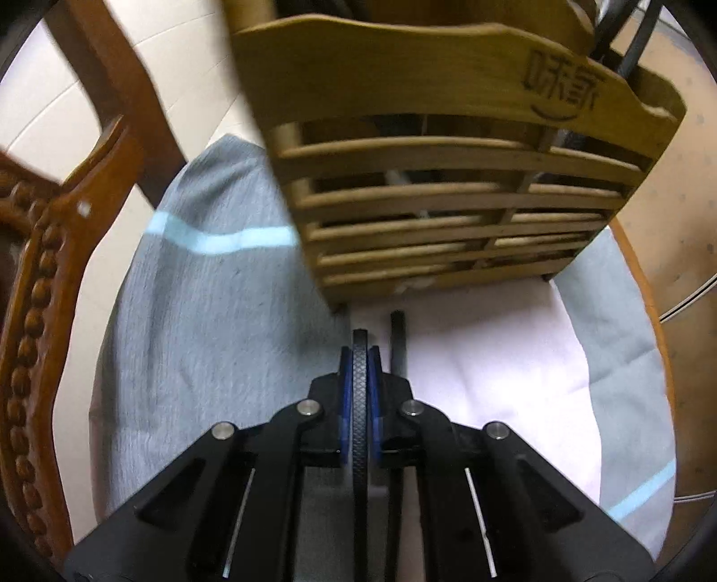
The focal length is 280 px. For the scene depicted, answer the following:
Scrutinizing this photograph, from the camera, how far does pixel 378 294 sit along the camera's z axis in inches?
5.57

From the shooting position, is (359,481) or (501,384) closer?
(359,481)

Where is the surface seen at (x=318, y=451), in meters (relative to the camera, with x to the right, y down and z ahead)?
(-0.011, 0.044, 0.063)

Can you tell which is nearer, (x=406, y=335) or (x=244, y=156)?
(x=406, y=335)

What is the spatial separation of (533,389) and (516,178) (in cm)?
11.3

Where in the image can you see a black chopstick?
[359, 403]

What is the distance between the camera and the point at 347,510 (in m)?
0.10

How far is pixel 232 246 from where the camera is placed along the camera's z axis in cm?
17.4

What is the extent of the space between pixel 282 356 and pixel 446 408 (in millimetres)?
89

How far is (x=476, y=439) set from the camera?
2.57 inches

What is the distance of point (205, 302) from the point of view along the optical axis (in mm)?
154

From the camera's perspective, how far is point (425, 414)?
0.07 meters

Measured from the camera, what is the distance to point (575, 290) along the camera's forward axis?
0.14 meters

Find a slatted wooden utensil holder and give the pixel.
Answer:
(448,178)

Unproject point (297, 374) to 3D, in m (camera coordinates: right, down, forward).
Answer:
(-0.032, 0.046, 0.135)

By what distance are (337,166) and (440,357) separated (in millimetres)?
108

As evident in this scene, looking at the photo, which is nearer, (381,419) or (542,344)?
(381,419)

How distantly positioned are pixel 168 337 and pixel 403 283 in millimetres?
142

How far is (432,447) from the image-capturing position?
6.1 centimetres
